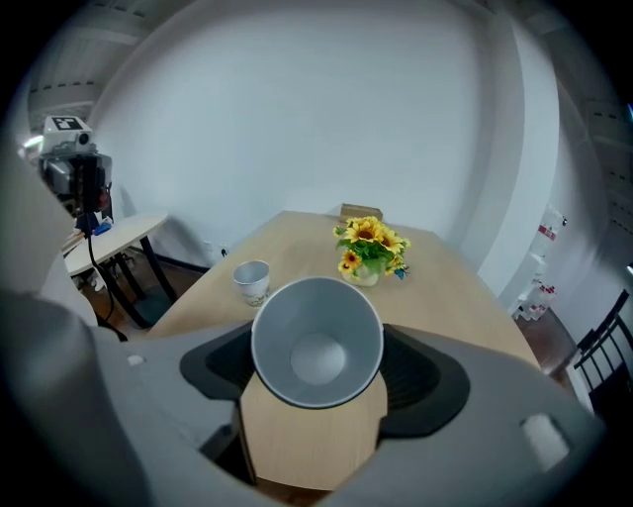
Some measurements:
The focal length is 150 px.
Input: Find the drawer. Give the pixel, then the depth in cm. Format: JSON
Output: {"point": null, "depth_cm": null}
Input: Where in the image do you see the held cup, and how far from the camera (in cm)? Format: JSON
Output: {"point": [316, 342], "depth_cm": 10.1}
